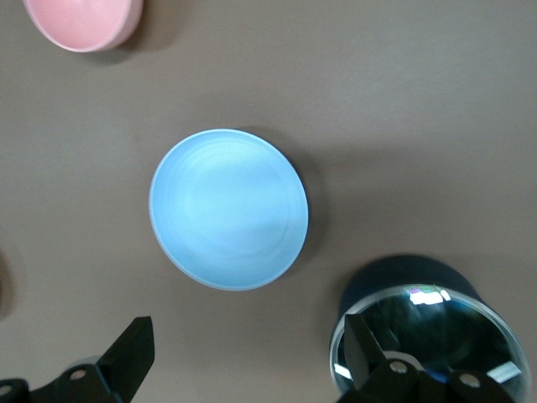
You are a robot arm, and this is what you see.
the light blue plate near (228, 203) width estimate - 199 mm
the light blue plate near (228, 203)–the pink plate near (80, 25) distance - 284 mm
the pink plate near (80, 25) camera distance - 396 mm
